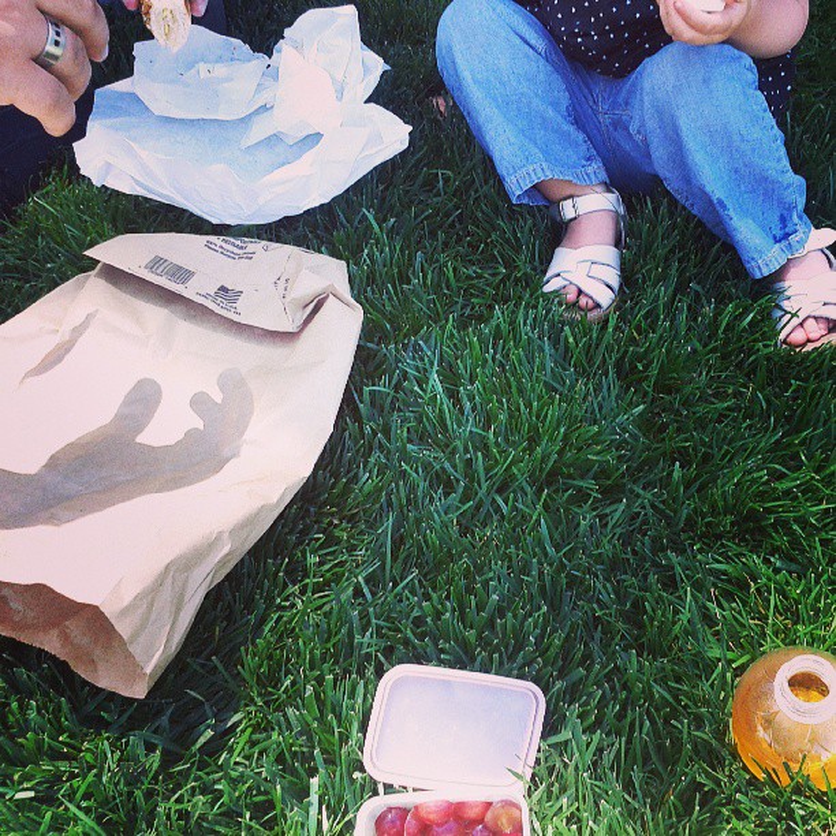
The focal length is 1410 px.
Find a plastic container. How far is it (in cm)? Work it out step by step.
Pixel: (450, 739)
Edge pixels: (364, 757), (541, 720)
Apparent span = √((541 − 364)² + (757 − 720)²) = 181 px
Real span ≈ 13.5 cm
Distance from the camera = focal length × real span ÷ apparent span = 1410 × 13.5 ÷ 181 = 105.2 cm
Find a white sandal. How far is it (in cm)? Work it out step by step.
Pixel: (588, 258)
Edge pixels: (585, 317), (593, 193)
Apparent span = √((593 − 585)² + (317 − 193)²) = 124 px
Real span ≈ 11.5 cm
Distance from the camera = focal length × real span ÷ apparent span = 1410 × 11.5 ÷ 124 = 130.8 cm
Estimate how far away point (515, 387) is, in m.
1.22
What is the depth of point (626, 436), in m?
1.20
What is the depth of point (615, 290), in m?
1.31
